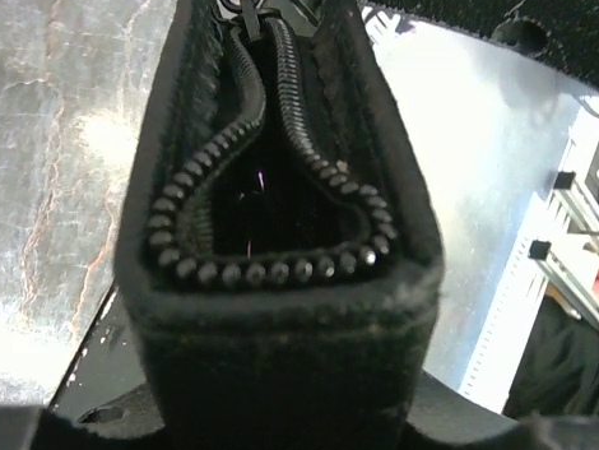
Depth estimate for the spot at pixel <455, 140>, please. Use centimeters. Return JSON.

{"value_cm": 57.8}

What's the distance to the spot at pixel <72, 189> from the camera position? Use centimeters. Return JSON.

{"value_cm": 33.0}

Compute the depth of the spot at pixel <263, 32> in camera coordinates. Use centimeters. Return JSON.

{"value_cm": 9.4}

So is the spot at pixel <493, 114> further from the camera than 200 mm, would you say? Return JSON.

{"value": true}

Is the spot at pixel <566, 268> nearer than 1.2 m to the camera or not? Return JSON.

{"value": true}

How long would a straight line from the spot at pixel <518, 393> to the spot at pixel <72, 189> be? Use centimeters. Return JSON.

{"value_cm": 77.2}

